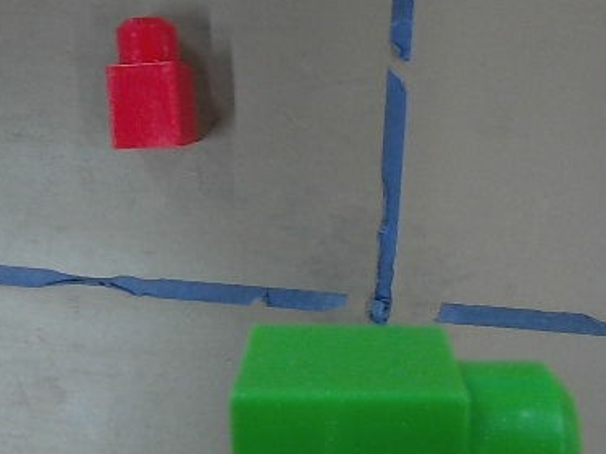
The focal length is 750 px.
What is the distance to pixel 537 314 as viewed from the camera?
1.183 feet

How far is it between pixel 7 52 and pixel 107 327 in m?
0.14

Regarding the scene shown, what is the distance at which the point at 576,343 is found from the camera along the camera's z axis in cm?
36.1

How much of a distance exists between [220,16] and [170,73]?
0.04 meters

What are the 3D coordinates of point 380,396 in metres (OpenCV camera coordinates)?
(0.012, 0.027, 0.119)

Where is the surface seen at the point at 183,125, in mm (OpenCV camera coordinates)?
(-53, -45, 339)

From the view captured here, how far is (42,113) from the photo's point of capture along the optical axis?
372 mm

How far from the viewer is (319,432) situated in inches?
4.71

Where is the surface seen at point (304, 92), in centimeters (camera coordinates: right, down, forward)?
(0.1, -6.3, 35.6)

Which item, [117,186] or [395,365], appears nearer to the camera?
[395,365]

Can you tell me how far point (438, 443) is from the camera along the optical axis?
0.12 m

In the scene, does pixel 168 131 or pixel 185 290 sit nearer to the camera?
pixel 168 131

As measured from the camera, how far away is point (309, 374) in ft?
0.41

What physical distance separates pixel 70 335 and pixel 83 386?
28 mm

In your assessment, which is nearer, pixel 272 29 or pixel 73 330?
pixel 272 29

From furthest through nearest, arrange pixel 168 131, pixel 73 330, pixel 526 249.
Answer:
pixel 73 330 → pixel 526 249 → pixel 168 131

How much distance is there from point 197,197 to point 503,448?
0.26 metres

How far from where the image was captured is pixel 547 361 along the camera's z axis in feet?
1.19

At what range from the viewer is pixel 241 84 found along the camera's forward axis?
359mm

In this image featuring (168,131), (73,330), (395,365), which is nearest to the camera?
(395,365)

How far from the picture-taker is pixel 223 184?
0.37 m

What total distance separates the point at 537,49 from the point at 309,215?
5.18 inches

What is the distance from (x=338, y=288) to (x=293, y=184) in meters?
0.06
